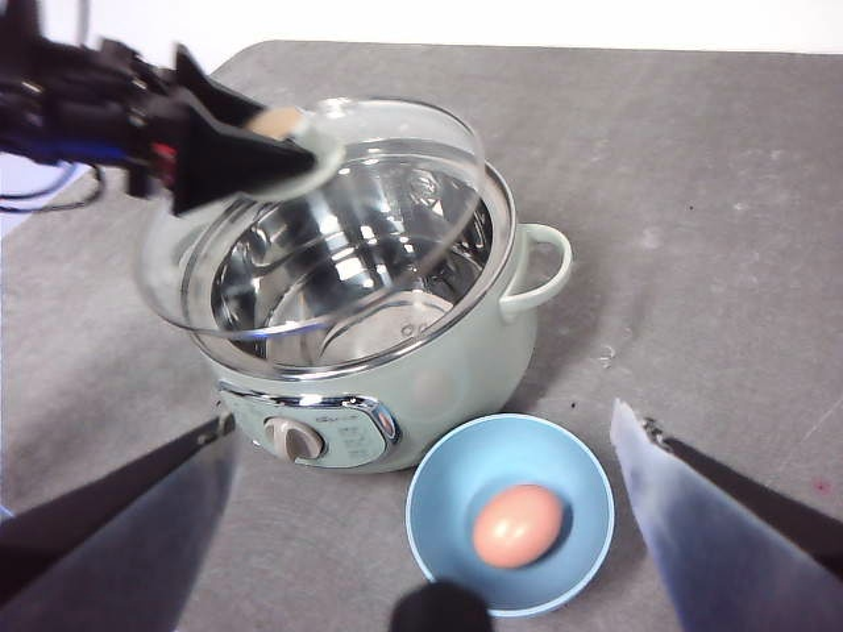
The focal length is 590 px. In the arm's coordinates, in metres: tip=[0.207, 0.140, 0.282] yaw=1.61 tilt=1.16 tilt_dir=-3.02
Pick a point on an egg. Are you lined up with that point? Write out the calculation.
Egg: at (516, 526)
Going straight down, the gripper lands: below the picture
Offset right in the picture ≈ 0.012 m
Offset up in the picture ≈ 0.086 m
Picture right, in the arm's axes = (cos(yaw), sin(yaw)) = (cos(1.61), sin(1.61)) = (-0.039, 0.999)
Picture up, in the arm's axes = (-sin(yaw), cos(yaw)) = (-0.999, -0.039)
Move = offset right × picture right + offset up × picture up = 0.012 × (-0.039, 0.999) + 0.086 × (-0.999, -0.039) = (-0.086, 0.009) m
Target = tip + move = (0.207, 0.140) + (-0.086, 0.009) = (0.121, 0.149) m
Distance to move = √((-0.086)² + 0.009²) = 0.086 m
Lined up (within 0.02 m)? 0.086 ≥ 0.02, so no
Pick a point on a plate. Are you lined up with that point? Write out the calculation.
Plate: at (435, 494)
Going straight down, the gripper lands: below the picture
Offset right in the picture ≈ -0.038 m
Offset up in the picture ≈ 0.112 m
Picture right, in the arm's axes = (cos(yaw), sin(yaw)) = (cos(1.61), sin(1.61)) = (-0.039, 0.999)
Picture up, in the arm's axes = (-sin(yaw), cos(yaw)) = (-0.999, -0.039)
Move = offset right × picture right + offset up × picture up = -0.038 × (-0.039, 0.999) + 0.112 × (-0.999, -0.039) = (-0.110, -0.042) m
Target = tip + move = (0.207, 0.140) + (-0.110, -0.042) = (0.097, 0.098) m
Distance to move = √((-0.110)² + (-0.042)²) = 0.118 m
Lined up (within 0.02 m)? 0.118 ≥ 0.02, so no
